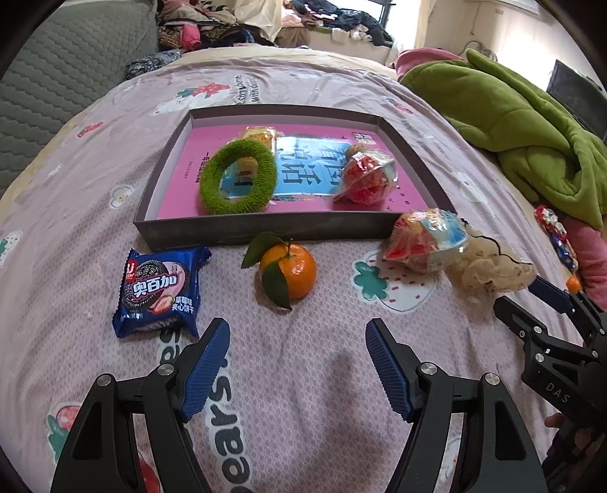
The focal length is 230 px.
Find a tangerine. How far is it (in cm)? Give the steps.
Position in the image: (296, 262)
Edge pixels: (268, 249), (312, 286)
Apparent size = sqrt((312 - 268)^2 + (286 - 249)^2) = 57 px
Actual size: about 3.8 cm
Depth = focal length * actual size / apparent size = 230 * 3.8 / 57 = 15.3 cm
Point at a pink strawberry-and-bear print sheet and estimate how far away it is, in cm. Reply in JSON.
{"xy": [300, 408], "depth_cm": 11.6}
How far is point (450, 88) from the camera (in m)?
0.440
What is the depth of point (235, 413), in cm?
11.2
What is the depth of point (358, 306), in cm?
15.8
